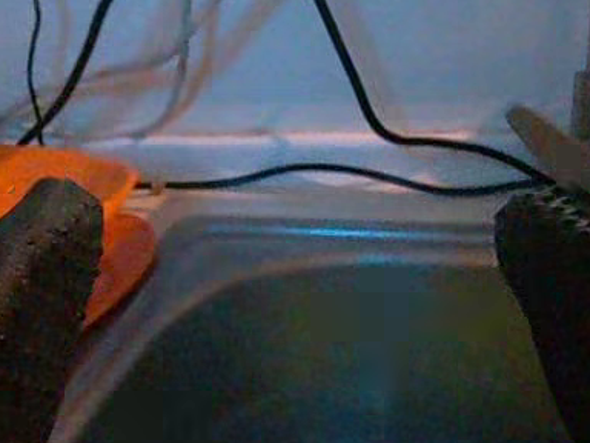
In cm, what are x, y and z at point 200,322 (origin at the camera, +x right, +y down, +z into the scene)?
(-5.4, 5.6, 35.0)

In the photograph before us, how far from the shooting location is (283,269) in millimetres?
377

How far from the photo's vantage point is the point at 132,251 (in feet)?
1.172

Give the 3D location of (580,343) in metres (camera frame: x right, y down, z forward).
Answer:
(0.037, 0.016, 0.083)

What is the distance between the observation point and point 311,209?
428 millimetres

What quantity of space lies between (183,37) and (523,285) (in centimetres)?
36.9

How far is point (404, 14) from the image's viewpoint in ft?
1.254

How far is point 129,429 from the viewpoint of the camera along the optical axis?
0.298 metres

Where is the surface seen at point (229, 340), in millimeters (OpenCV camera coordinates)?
(-38, 68, 362)

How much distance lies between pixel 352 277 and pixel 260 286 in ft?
0.184

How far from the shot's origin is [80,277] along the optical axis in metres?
0.088

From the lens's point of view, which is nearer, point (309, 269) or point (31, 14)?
point (309, 269)

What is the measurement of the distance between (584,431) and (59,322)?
0.069m

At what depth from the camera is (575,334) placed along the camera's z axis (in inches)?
3.31

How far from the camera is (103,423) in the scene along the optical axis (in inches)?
11.09

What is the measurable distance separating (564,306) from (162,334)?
0.888 ft

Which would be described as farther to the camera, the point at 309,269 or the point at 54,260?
the point at 309,269

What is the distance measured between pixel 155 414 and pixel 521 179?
0.272m

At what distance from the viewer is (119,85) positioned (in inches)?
18.19

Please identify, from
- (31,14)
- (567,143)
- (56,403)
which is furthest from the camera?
(31,14)

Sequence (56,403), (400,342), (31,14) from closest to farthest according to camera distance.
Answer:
1. (56,403)
2. (400,342)
3. (31,14)

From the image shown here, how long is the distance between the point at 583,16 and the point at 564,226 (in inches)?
12.80

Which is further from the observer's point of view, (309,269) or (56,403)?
(309,269)
